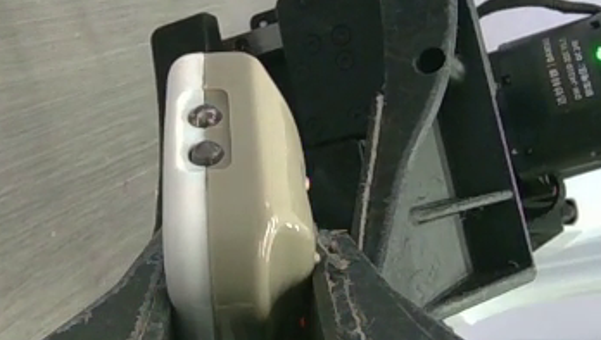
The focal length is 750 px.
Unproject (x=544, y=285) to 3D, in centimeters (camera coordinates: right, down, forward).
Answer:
(16.3, 7.7, 50.9)

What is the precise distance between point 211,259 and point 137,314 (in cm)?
1.2

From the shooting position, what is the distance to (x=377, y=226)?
0.171 m

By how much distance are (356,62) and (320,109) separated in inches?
0.72

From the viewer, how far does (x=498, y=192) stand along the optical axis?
212 millimetres

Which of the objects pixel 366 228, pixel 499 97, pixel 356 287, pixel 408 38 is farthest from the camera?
pixel 499 97

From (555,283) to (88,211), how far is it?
308mm

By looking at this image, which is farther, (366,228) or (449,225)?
(449,225)

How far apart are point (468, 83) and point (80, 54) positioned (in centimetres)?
33.5

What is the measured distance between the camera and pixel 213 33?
9.24 inches

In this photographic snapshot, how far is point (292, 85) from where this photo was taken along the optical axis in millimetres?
237

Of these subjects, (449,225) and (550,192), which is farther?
(550,192)

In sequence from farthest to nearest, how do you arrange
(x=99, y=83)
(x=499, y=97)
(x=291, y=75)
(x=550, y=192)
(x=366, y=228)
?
1. (x=99, y=83)
2. (x=550, y=192)
3. (x=499, y=97)
4. (x=291, y=75)
5. (x=366, y=228)

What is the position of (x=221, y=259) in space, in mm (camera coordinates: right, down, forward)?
(-11, 12, 100)

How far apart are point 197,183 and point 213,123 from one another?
1.1 centimetres

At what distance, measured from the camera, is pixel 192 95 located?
11.5 cm

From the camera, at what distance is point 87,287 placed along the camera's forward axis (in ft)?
1.439

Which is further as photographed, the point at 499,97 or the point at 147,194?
the point at 147,194

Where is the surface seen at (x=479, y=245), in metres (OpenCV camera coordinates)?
(0.050, 0.021, 0.213)

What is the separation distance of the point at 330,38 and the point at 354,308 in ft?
0.478

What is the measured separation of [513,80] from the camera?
0.933 feet

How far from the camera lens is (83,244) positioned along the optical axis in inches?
17.45

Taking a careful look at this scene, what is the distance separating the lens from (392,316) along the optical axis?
0.096 meters
